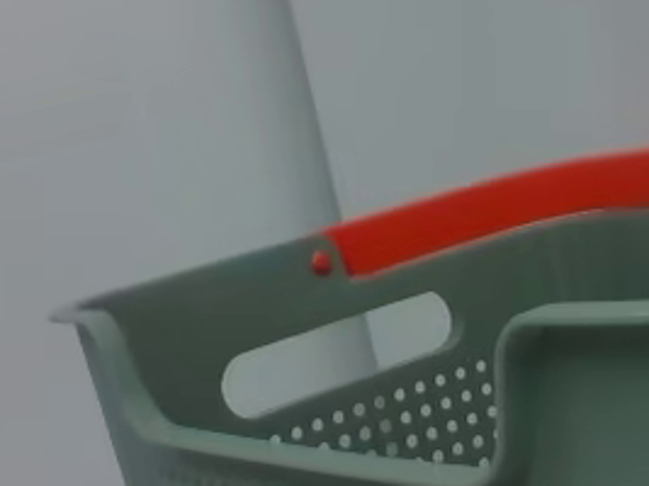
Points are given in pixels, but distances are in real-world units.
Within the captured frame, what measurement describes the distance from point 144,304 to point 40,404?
34.4cm

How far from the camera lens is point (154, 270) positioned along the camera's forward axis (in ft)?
2.915

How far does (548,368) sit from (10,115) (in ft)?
2.039

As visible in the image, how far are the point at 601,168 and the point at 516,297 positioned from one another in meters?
0.065

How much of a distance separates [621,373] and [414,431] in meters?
0.345

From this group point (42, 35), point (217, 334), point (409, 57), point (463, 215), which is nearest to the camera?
point (217, 334)

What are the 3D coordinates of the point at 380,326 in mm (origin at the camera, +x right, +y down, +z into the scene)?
(35, 53, 926)

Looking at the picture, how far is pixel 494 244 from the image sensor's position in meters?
0.621

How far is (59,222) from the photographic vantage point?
0.866 meters

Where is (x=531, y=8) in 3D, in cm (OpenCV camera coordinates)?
(9.3, -10.5, 66.1)

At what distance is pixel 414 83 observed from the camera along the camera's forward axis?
0.772 metres

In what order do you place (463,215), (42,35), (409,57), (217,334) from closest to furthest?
(217,334) < (463,215) < (409,57) < (42,35)

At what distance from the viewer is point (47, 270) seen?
0.863 meters

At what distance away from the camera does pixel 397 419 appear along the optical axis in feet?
1.976

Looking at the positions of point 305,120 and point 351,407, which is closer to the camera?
point 351,407

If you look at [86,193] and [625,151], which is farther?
[86,193]

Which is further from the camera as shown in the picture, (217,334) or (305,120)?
(305,120)

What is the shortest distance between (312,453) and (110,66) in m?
0.544

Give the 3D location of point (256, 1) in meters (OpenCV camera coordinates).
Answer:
(-0.041, -0.147, 0.913)

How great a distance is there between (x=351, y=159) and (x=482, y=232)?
24.9cm

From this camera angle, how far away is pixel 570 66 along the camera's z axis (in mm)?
648

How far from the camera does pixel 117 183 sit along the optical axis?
0.879 meters

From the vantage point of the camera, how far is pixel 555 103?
0.664m
